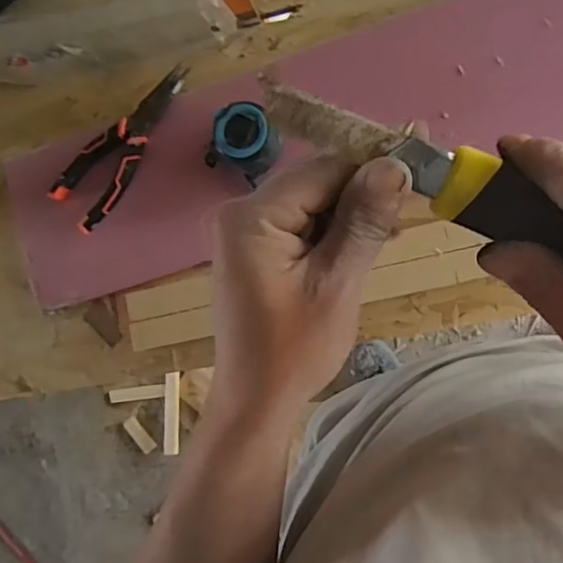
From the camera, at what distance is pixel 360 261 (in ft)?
0.707

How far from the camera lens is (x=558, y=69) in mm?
479

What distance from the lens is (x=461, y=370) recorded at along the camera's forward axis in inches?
12.79

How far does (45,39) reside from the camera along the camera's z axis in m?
0.587

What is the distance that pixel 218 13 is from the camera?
21.38 inches

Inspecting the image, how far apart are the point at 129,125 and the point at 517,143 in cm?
45.9

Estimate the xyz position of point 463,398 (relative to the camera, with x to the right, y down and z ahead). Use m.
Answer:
(0.099, 0.063, 0.288)

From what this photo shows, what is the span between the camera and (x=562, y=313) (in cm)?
20.4

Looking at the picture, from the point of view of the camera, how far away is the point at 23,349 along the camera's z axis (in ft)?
2.128

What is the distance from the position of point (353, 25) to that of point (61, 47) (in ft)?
0.925

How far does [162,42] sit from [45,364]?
357mm

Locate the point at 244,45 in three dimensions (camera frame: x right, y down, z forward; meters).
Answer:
(-0.031, -0.240, 0.582)

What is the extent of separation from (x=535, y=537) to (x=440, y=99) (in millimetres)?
409

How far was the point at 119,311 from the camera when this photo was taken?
23.68 inches

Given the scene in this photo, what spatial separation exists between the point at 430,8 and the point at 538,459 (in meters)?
0.447

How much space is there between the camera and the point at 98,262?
0.597 meters

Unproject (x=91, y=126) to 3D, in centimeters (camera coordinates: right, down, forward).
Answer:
(-19.2, -16.3, 62.6)

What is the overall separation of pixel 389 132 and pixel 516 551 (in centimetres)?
16.8

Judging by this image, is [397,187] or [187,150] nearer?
[397,187]
